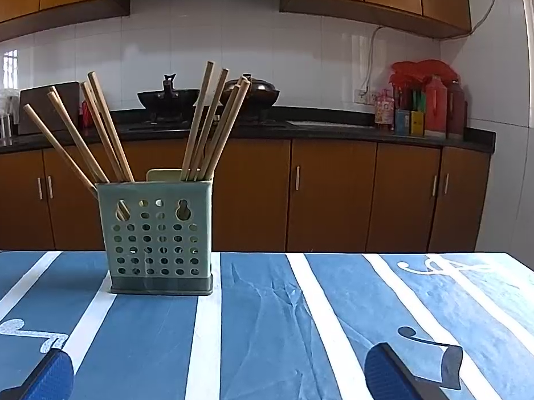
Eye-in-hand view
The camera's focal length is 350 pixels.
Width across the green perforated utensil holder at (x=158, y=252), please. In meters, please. It's about 0.13 m across.
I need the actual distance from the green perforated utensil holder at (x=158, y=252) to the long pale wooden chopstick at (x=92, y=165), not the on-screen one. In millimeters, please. Roughly 129 mm in a straight line.
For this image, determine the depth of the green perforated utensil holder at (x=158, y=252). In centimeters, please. That's 42 cm.
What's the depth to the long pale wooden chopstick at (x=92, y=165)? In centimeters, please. Estimated at 37 cm.
